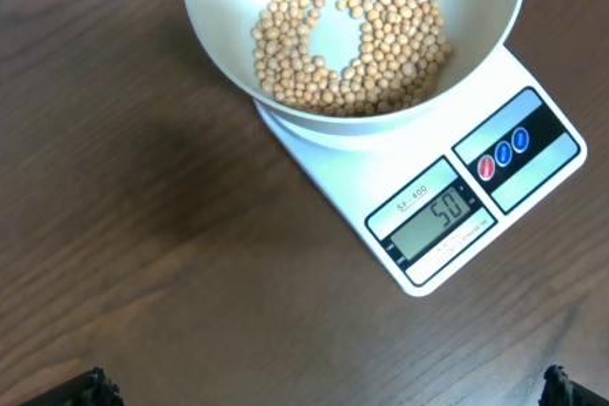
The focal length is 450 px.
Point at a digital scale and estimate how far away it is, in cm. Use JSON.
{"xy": [430, 183], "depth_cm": 28.6}
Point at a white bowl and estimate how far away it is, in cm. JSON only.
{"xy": [220, 33], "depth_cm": 24.0}
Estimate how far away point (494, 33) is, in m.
0.220
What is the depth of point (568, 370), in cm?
29.0
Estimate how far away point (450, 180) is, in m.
0.287
